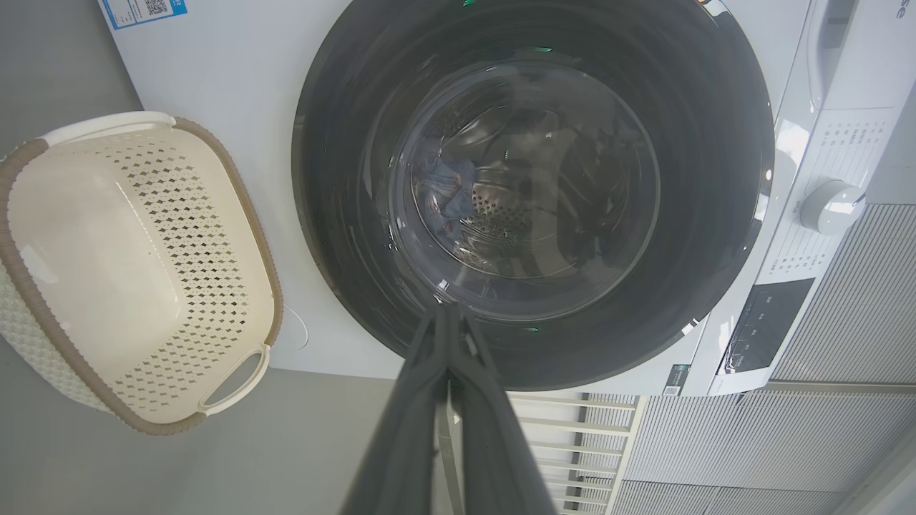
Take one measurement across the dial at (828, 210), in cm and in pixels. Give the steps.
Actual size ≈ 5.3 cm
Edges: (820, 233), (841, 181)
Size in pixels = √((841 - 820)² + (233 - 181)²) = 56 px
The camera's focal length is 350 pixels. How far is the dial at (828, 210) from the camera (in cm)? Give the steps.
Distance = focal length × actual size / size in pixels = 350 × 5.3 / 56 = 33.1 cm
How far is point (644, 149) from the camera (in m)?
0.339
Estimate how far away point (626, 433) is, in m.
0.537
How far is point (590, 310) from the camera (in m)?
0.408
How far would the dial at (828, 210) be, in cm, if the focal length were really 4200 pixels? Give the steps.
Distance = focal length × actual size / size in pixels = 4200 × 5.3 / 56 = 397.5 cm
